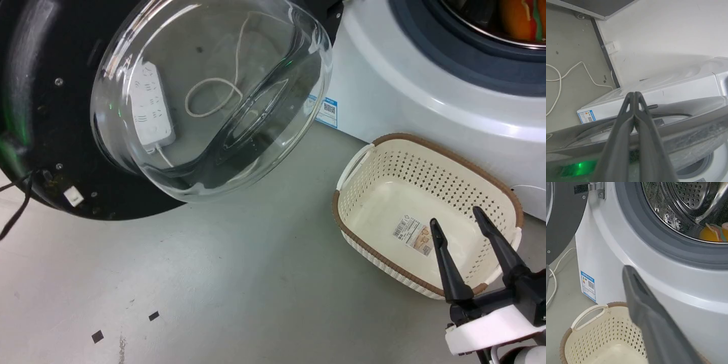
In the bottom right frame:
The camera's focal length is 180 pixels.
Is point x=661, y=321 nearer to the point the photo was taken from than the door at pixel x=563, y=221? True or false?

True

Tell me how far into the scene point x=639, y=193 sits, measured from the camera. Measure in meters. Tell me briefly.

The camera sees point x=639, y=193 at a depth of 0.410 meters.

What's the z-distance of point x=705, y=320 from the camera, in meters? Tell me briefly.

From the viewpoint of this photo, point x=705, y=320 is 0.415 meters away.

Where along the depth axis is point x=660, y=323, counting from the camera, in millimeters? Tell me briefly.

Measured from the camera, point x=660, y=323 is 78 millimeters away.

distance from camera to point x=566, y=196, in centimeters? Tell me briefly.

Measured from the camera, point x=566, y=196 is 35.2 centimeters away.

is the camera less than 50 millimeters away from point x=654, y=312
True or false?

False

